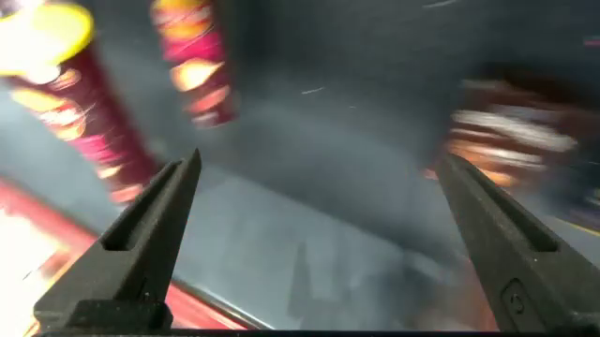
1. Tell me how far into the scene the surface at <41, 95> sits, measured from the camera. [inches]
9
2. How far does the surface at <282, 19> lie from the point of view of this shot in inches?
15
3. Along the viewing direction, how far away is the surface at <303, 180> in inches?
16
